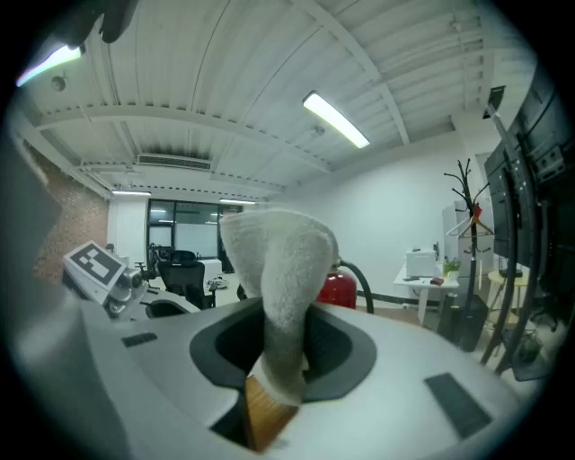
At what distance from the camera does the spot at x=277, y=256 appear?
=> 0.08 m or so.
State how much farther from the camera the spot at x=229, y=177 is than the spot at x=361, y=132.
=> Roughly 1.89 m farther from the camera.
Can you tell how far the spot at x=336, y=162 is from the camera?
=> Somewhere near 2.85 m.
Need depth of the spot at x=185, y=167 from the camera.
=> Maybe 2.01 m.
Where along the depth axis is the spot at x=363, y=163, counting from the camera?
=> Looks like 2.34 m.
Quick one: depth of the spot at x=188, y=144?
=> The spot at x=188, y=144 sits about 1.88 m away.
